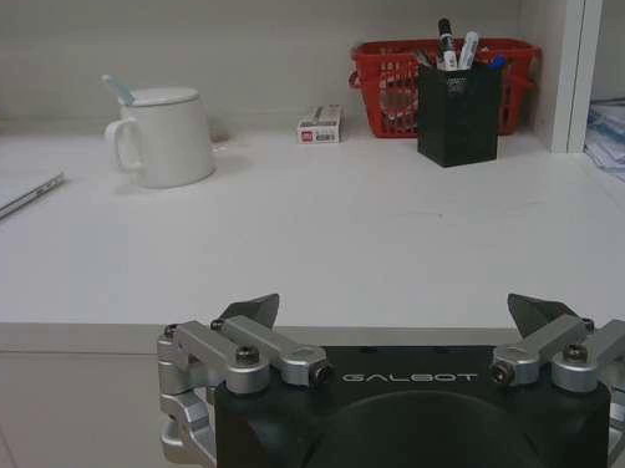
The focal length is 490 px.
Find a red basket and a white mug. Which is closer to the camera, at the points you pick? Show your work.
Red basket: at (392, 86), depth ~ 63.2 cm
White mug: at (166, 138), depth ~ 51.2 cm
Comparison: 51.2 < 63.2
Closer: white mug
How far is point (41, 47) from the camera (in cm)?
81.9
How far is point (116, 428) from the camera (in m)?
0.347
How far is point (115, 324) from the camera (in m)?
0.310
